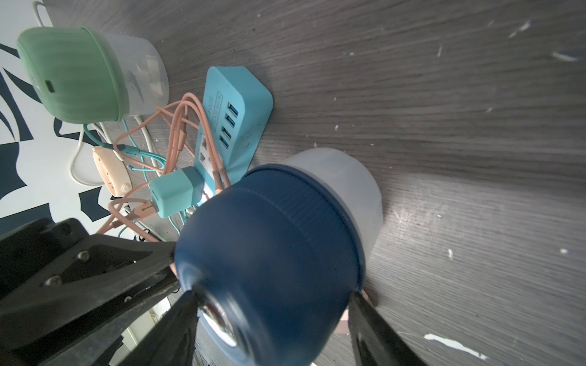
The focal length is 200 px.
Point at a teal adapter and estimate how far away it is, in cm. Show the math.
Pixel: (175, 189)
Opposite edges: (169, 173), (185, 208)
Apparent size = sqrt((185 - 169)**2 + (208 - 173)**2) = 38 px
Actual size ~ 3.8 cm
Distance = focal length * actual size / apparent size = 200 * 3.8 / 38 = 20.0 cm
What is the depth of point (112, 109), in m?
0.219
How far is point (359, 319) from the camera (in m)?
0.080
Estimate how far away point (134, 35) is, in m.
0.280
